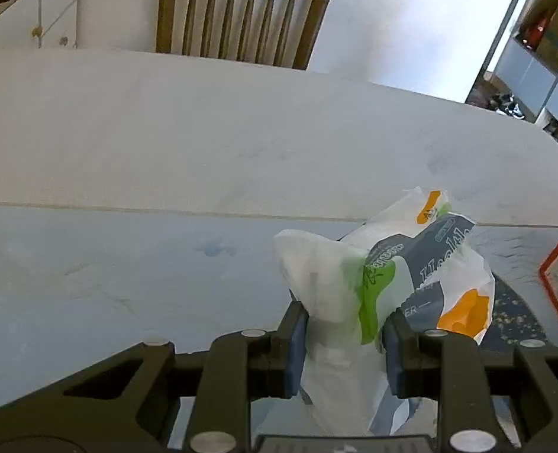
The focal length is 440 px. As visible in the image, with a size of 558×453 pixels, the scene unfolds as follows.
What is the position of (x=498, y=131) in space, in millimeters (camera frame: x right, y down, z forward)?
(346, -151, 631)

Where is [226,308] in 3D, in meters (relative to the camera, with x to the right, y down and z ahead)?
(-0.039, 0.060, 0.321)

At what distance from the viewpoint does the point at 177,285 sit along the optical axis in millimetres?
328

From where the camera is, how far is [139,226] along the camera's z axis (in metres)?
0.360

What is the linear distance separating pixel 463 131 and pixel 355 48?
762mm

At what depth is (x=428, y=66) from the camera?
4.294ft

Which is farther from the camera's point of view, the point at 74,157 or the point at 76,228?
the point at 74,157

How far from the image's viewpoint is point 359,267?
13.1cm

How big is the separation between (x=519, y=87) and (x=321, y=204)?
2.879 meters

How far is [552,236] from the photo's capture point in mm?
464

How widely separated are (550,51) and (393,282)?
9.782ft

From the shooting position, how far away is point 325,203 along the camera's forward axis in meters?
0.426

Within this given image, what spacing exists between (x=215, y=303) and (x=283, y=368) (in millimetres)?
232

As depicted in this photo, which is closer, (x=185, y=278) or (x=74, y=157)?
(x=185, y=278)

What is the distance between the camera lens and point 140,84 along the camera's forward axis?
20.13 inches

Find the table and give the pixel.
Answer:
[123, 144]

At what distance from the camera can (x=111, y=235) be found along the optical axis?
34.7cm
